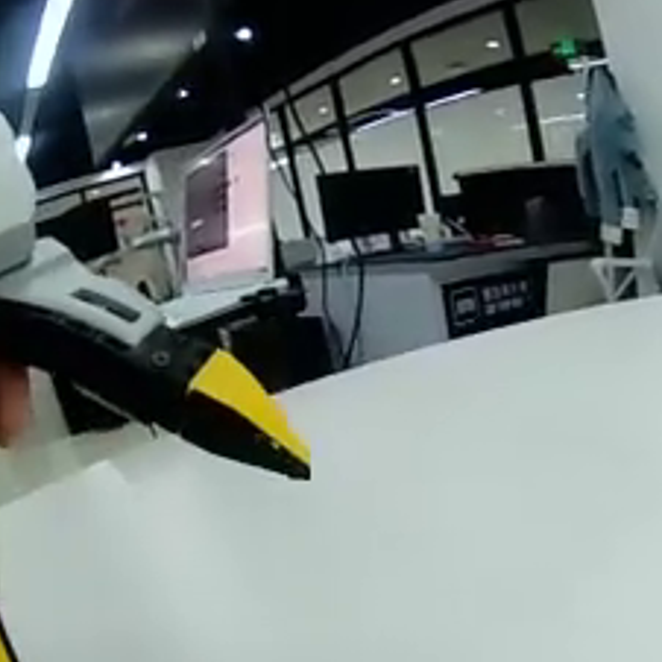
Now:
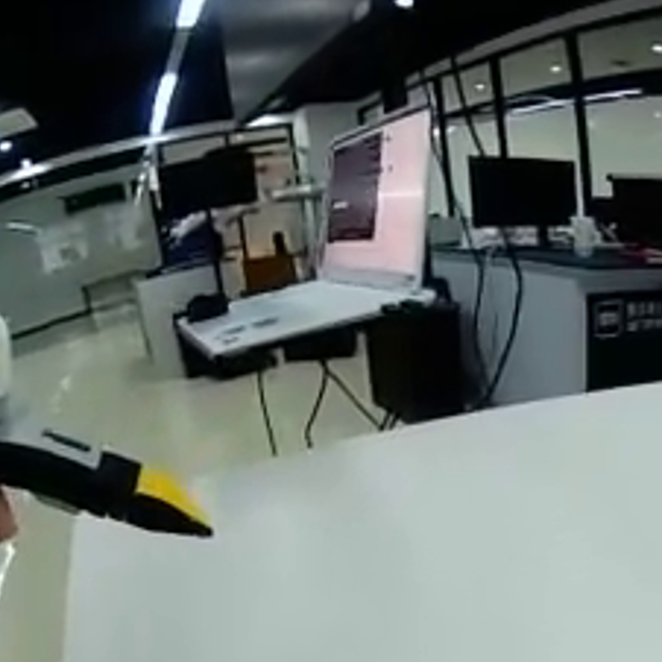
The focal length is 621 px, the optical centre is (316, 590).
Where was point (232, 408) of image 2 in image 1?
[113, 445]
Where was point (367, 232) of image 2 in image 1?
[222, 244]
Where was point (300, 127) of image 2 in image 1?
[152, 173]
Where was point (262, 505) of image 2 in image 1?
[157, 468]
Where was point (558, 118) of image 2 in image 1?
[400, 129]
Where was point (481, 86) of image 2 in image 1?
[324, 109]
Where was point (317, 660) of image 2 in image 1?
[219, 548]
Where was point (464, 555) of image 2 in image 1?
[333, 462]
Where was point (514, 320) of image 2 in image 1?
[376, 323]
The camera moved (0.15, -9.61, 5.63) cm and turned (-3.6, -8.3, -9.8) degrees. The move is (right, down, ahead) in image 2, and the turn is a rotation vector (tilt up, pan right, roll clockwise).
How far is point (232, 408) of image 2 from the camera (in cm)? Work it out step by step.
Match in image 1: (113, 445)
Lens distortion: too large to triangulate
Estimated depth ≈ 316.4 cm
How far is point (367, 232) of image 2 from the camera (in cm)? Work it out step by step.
Match in image 1: (222, 244)
Lens distortion: too large to triangulate
Estimated depth ≈ 71.6 cm
